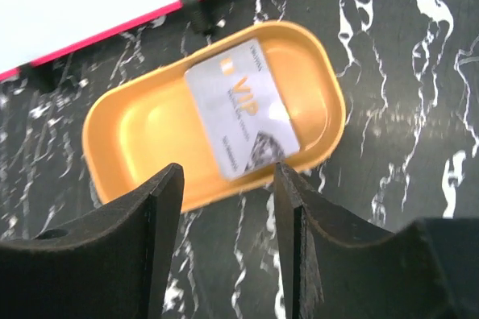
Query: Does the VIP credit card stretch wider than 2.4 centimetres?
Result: yes
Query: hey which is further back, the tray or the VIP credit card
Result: the tray
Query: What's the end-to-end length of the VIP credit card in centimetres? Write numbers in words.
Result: nine centimetres
